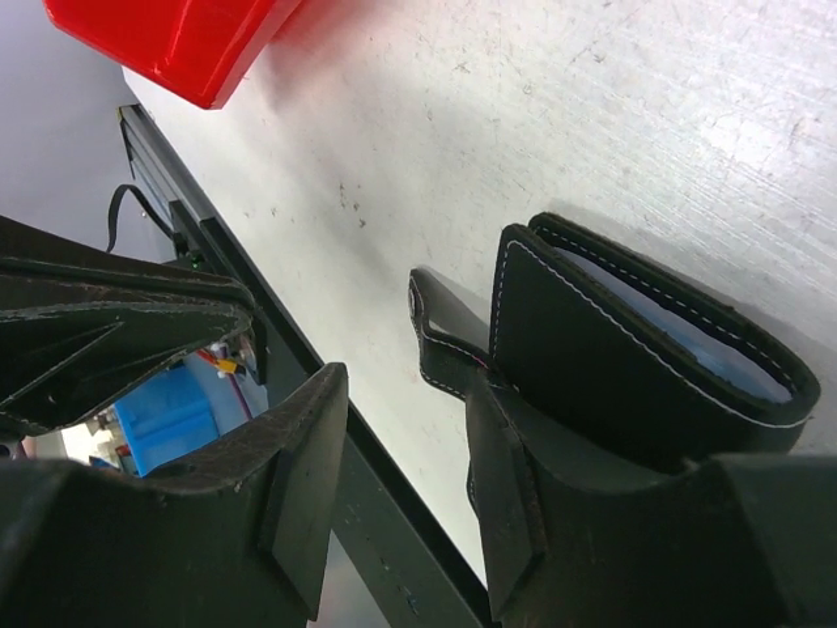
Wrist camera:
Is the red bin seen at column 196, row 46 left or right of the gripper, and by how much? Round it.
8 centimetres to the left, roughly.
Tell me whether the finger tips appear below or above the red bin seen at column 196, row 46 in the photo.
In the photo, the finger tips are below the red bin seen at column 196, row 46.
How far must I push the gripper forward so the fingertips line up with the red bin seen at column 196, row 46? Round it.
Roughly 12 centimetres ahead of the tips.
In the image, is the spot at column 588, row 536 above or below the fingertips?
In the image, the spot at column 588, row 536 is below the fingertips.
